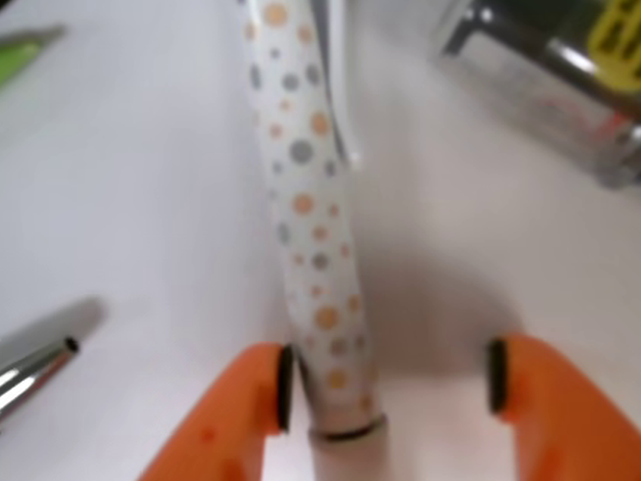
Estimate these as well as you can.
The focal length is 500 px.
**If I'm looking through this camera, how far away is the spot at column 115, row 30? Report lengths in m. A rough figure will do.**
0.07

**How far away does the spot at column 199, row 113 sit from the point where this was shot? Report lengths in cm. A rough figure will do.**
7

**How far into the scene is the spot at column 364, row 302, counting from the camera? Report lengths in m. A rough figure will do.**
0.07

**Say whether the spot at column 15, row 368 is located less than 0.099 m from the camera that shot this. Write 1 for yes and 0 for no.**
1

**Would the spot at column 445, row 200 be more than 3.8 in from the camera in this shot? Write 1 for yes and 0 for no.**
0

